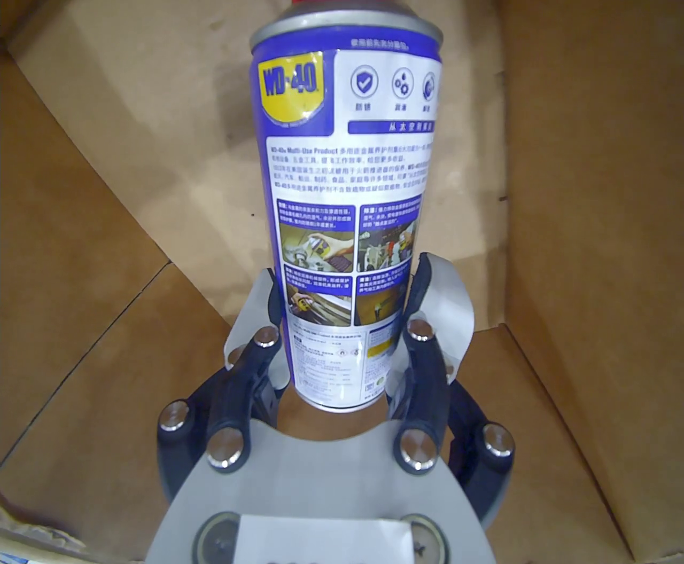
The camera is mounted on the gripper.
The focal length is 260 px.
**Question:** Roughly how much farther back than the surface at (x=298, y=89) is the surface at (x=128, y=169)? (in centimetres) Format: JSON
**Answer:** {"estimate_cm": 7.1}

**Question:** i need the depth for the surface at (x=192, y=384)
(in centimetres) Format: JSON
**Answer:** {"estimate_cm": 16.4}

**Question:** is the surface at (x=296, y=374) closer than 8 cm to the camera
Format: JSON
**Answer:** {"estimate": false}

